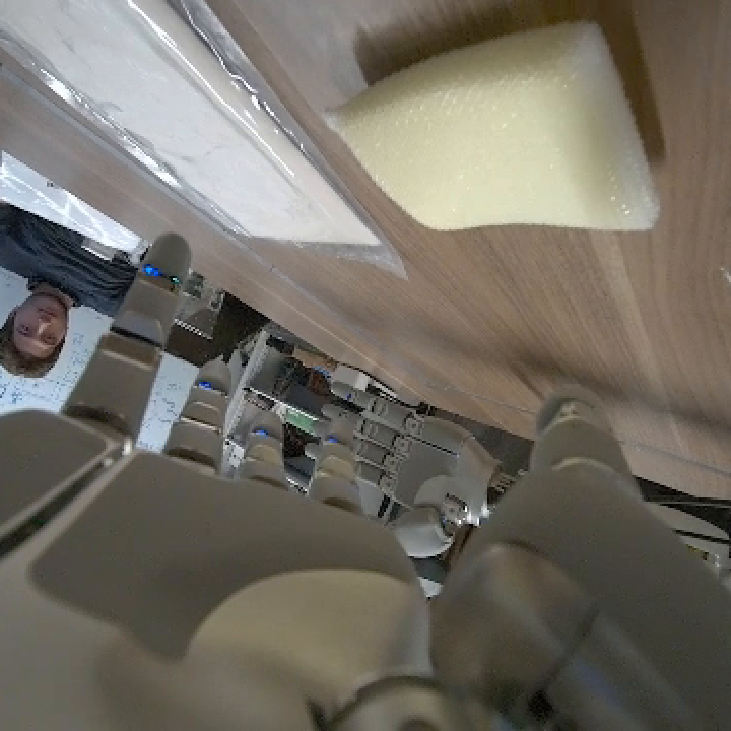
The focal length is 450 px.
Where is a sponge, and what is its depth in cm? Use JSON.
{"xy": [512, 135], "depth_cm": 13.8}
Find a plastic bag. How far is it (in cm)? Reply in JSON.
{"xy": [167, 102], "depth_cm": 25.1}
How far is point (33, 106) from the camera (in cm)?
36.3
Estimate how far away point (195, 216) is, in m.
0.44
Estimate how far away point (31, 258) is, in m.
1.46
